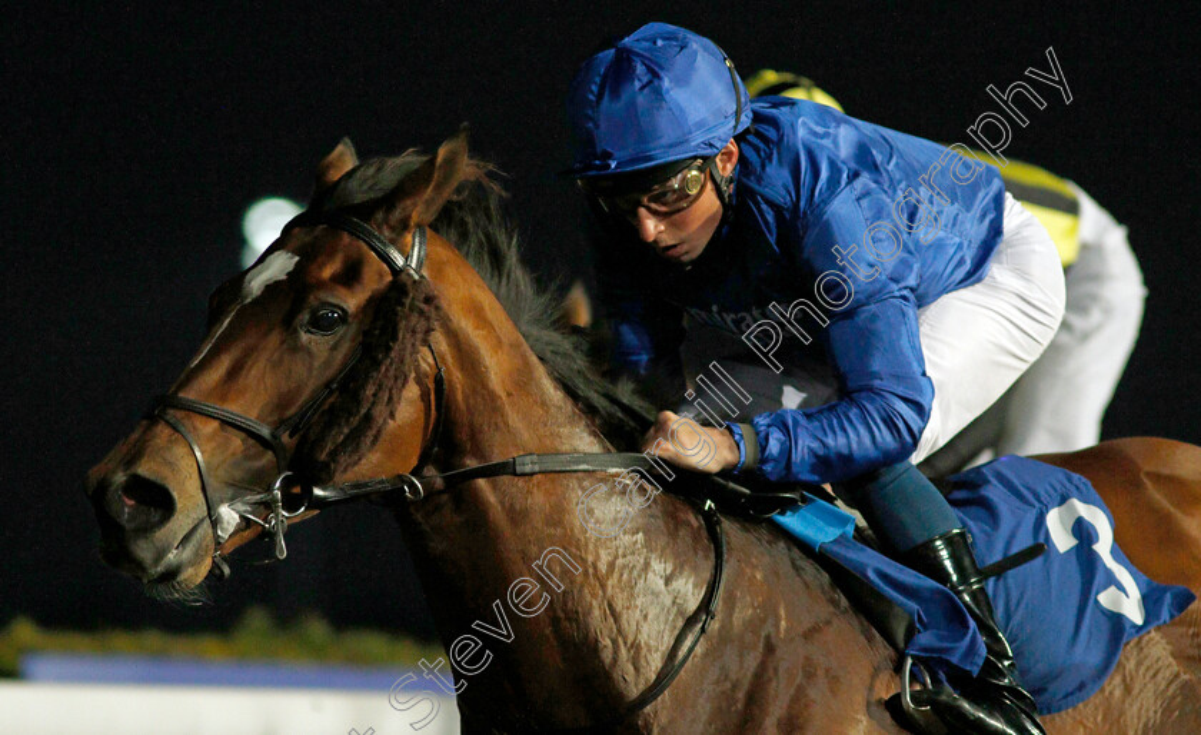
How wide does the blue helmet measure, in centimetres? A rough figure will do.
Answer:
About 24 cm
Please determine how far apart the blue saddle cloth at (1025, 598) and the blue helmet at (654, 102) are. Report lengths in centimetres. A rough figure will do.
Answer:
About 90 cm
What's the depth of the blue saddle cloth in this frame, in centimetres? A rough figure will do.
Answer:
About 251 cm
